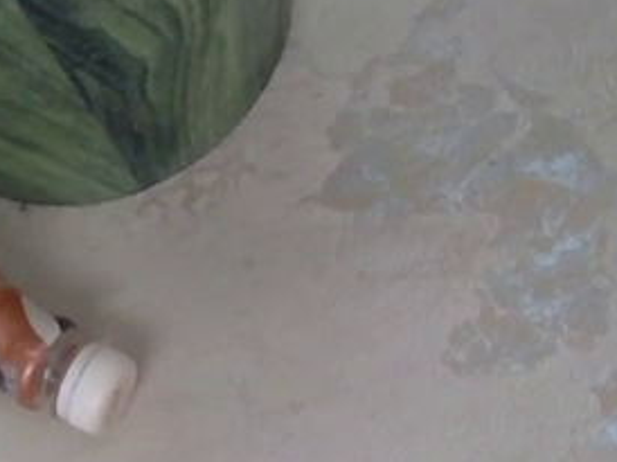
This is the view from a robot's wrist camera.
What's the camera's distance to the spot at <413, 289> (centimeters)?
The spot at <413, 289> sits about 34.4 centimeters away.

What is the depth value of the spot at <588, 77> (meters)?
It's roughly 0.374 meters from the lens.

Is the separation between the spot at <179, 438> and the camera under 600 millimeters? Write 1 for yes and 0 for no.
1

